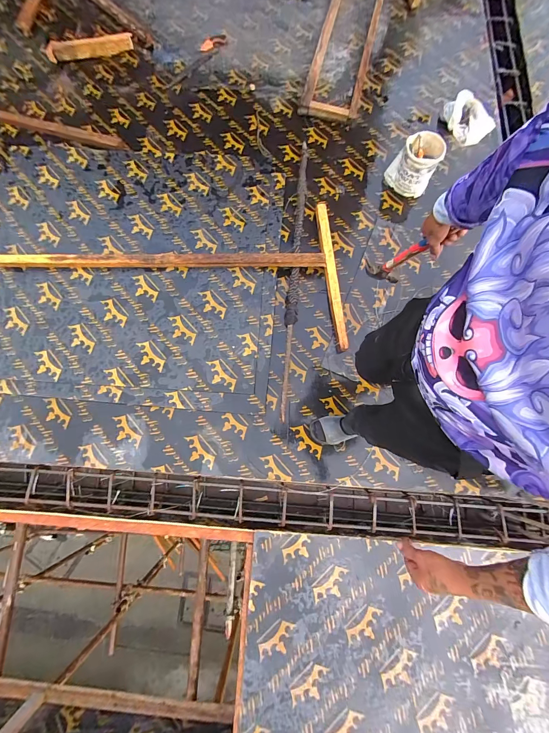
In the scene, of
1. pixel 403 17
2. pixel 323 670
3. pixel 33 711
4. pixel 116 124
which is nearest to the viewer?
pixel 323 670

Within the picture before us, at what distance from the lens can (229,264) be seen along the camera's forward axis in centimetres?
140.9

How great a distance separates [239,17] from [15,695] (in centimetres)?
375.8

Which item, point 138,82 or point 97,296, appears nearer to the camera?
point 97,296

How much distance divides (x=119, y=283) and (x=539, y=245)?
60.44 inches

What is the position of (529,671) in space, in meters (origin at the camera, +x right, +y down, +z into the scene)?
(0.946, 1.129, 1.118)

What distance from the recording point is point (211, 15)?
184.3cm

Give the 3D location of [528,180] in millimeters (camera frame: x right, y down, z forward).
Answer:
(196, -144, 233)

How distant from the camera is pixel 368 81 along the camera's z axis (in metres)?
1.69

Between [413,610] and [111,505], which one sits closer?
[413,610]

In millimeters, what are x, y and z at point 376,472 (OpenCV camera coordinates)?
(421, 438, 1247)

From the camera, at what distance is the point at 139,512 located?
1265 millimetres

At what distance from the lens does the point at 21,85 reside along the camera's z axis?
1811 millimetres

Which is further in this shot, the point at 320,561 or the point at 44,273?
the point at 44,273

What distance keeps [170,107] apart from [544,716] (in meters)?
3.25

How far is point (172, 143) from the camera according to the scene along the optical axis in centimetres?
164.2

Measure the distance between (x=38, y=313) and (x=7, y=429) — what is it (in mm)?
529

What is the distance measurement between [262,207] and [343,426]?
3.663 feet

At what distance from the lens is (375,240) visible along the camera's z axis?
150.0cm

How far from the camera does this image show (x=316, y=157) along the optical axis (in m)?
1.60

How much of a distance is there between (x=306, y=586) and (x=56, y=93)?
285.8 cm

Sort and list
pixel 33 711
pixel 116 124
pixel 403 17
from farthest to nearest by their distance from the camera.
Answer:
pixel 403 17
pixel 116 124
pixel 33 711

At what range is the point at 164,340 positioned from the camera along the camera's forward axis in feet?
4.44
